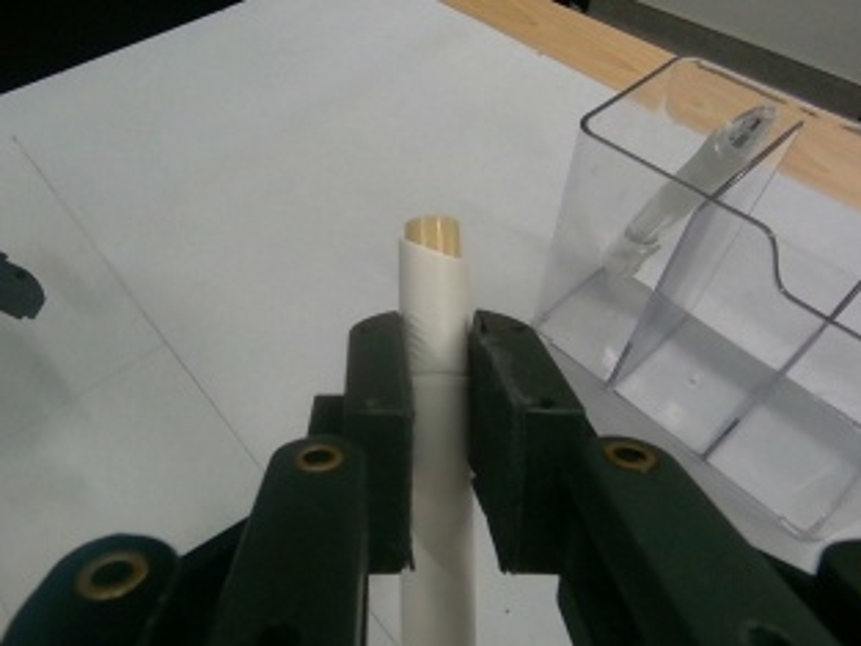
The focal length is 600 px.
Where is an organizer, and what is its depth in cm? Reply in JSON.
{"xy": [755, 295], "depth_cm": 16.0}
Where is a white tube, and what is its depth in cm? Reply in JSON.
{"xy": [436, 276], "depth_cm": 9.6}
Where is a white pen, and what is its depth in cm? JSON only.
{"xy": [727, 149], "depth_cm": 14.1}
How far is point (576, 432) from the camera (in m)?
0.072
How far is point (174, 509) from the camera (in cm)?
21.4
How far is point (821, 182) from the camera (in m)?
0.190
